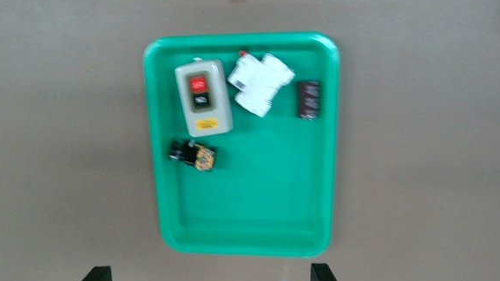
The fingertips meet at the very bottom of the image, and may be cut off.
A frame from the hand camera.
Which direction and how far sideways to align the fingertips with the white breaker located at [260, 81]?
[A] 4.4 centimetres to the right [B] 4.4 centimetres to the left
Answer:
A
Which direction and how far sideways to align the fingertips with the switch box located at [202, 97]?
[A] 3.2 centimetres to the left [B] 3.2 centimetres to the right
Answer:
A
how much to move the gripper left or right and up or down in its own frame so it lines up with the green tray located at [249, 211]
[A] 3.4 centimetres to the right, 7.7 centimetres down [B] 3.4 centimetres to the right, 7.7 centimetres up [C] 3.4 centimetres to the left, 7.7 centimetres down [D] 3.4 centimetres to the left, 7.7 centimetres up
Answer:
A
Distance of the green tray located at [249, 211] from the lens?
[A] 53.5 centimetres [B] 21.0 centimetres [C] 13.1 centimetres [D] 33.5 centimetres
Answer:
A
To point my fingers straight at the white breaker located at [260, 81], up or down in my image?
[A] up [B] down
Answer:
A
